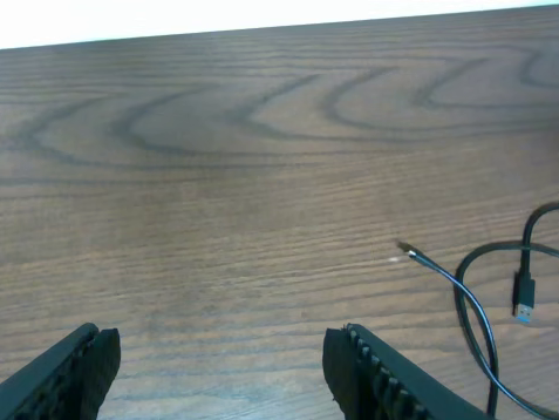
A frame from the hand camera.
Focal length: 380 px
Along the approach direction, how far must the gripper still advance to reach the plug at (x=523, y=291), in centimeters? 20.8
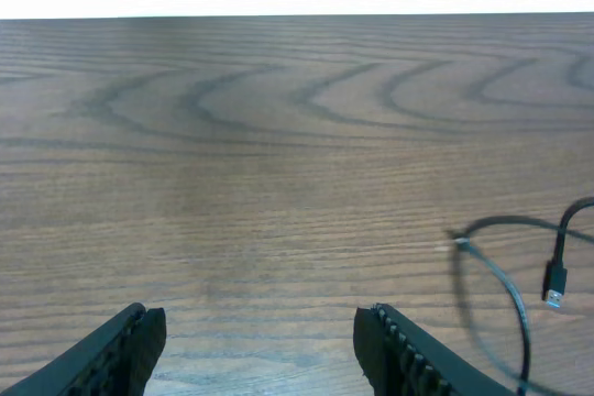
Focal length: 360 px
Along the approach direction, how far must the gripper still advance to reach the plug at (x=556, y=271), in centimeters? 21.3
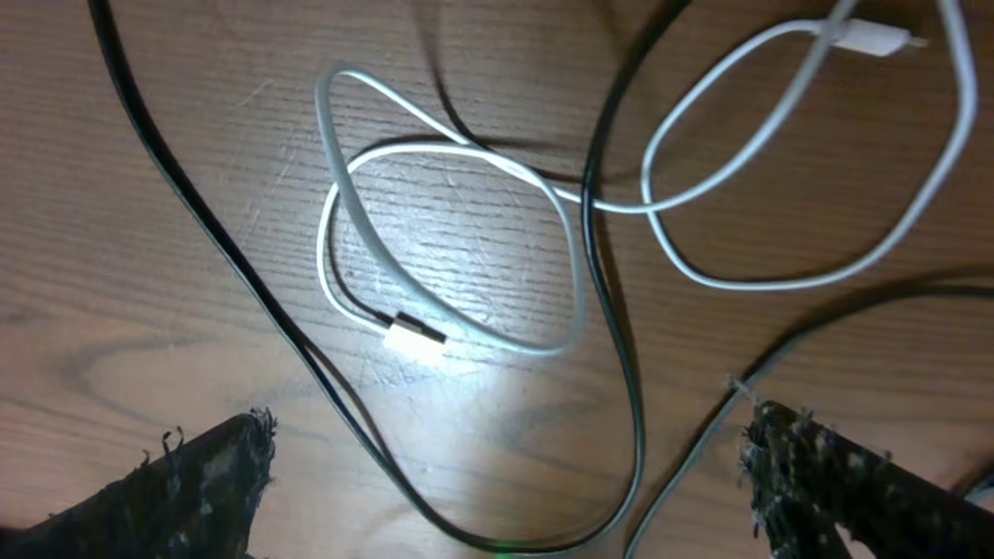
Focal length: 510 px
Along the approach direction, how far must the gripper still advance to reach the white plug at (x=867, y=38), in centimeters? 10.4
